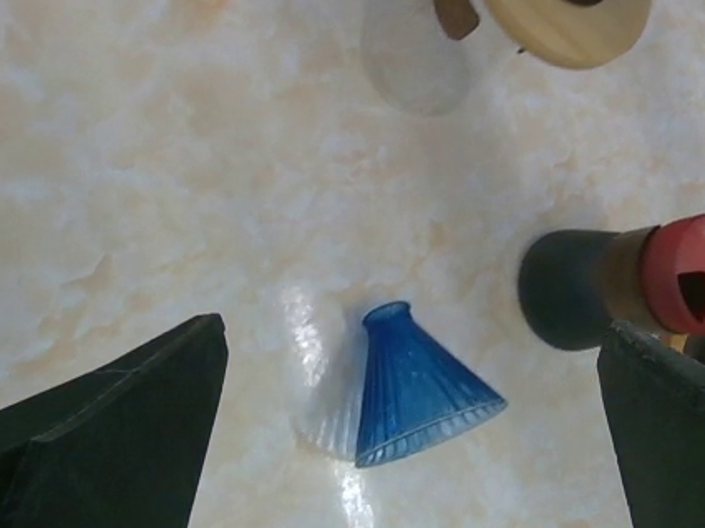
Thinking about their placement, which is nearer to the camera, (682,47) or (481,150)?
(481,150)

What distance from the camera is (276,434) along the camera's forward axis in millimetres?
381

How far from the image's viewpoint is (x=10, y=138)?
0.343 m

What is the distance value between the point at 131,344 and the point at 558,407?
29.7 cm

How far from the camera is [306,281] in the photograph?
0.399 metres

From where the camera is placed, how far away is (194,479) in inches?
5.31

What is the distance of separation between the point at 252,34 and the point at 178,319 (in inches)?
7.07

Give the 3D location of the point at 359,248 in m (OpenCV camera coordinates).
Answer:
(0.005, -0.010, 0.416)

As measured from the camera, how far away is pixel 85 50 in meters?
0.362

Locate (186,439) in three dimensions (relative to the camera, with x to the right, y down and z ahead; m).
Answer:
(-0.032, 0.034, 0.130)

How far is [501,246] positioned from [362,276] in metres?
0.113

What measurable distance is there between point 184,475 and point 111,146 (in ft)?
0.899

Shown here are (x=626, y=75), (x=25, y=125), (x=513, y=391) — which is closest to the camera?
(x=25, y=125)

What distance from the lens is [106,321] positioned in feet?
1.155

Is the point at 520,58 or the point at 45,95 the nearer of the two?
the point at 45,95

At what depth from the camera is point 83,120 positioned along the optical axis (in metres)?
0.358

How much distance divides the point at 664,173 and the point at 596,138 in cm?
8.1

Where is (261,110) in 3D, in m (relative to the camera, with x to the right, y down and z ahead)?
(-0.055, -0.094, 0.399)

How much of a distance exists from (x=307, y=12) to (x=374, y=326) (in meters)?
0.206

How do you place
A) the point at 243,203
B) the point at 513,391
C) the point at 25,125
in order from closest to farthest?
the point at 25,125 < the point at 243,203 < the point at 513,391

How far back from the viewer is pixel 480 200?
1.506ft

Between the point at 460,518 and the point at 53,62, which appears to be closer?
the point at 53,62

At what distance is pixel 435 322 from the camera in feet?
1.416
